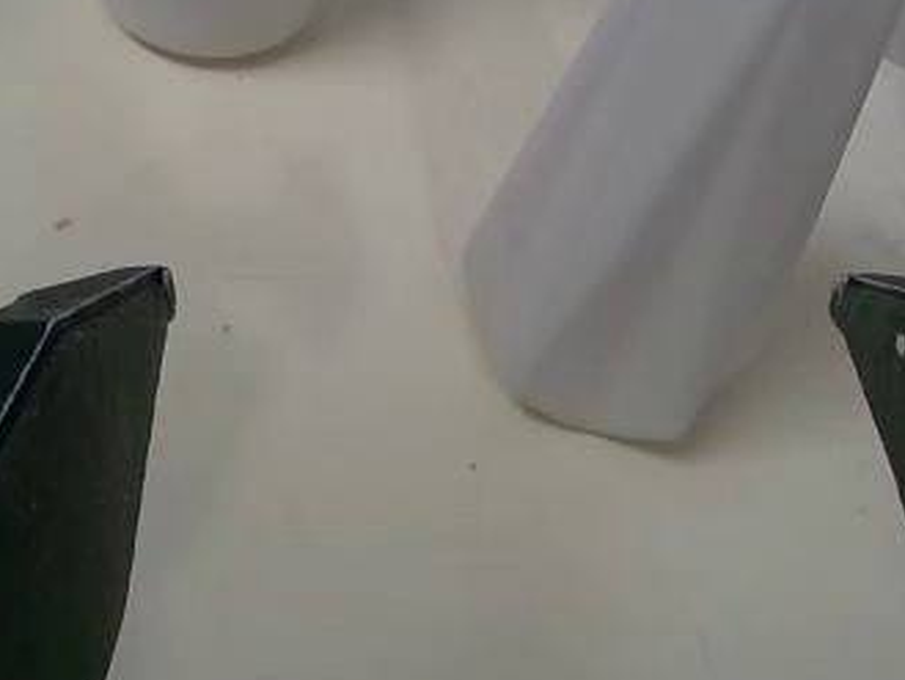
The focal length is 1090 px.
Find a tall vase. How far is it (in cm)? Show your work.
Position in the image: (631, 257)
Opposite edges: (575, 61), (826, 187)
Apparent span = √((826 − 575)² + (187 − 61)²) = 281 px
Physical span ≈ 6.0 cm
Distance = focal length × physical span / apparent span = 1090 × 6.0 / 281 = 23.3 cm
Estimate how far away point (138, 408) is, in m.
0.10
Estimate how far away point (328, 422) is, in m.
0.27
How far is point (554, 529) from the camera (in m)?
0.26
